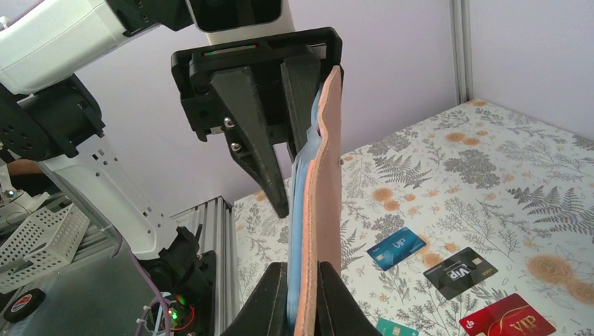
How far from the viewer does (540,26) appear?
1.836ft

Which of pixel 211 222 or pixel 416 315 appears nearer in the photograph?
pixel 416 315

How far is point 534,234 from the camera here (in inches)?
17.38

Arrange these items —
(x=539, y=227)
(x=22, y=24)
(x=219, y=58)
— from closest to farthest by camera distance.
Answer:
1. (x=219, y=58)
2. (x=22, y=24)
3. (x=539, y=227)

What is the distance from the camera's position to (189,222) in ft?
2.56

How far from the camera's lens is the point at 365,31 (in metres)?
0.70

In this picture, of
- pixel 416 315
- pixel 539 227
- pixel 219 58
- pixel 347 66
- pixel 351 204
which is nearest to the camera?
pixel 219 58

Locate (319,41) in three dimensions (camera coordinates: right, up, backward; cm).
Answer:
(1.3, 7.7, -17.9)

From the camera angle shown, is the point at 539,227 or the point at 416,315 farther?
the point at 539,227

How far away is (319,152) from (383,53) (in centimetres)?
72.2

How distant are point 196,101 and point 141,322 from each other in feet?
1.77

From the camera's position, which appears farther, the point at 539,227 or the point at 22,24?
the point at 539,227

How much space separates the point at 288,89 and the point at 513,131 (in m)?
0.67

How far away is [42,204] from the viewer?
1120mm

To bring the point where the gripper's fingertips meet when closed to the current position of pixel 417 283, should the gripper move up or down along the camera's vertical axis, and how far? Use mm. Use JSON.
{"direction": "down", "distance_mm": 134}

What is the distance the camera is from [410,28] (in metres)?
0.72

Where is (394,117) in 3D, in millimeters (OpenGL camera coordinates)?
(262, 145, -823)

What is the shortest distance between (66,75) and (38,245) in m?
0.95

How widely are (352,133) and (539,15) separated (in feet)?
1.45

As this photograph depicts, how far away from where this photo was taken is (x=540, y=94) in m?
0.61

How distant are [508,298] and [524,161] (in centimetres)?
29.9

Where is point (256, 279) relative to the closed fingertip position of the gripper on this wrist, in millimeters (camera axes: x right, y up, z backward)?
(-80, -168, -460)

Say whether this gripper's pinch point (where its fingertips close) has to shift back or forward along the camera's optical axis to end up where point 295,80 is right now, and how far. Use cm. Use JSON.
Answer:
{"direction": "forward", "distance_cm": 5.9}

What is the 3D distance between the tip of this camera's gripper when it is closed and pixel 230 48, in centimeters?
13.1

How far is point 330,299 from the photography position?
0.07 meters

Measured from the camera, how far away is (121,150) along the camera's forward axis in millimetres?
715

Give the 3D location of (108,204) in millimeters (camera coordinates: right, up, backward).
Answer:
(-259, -46, -408)
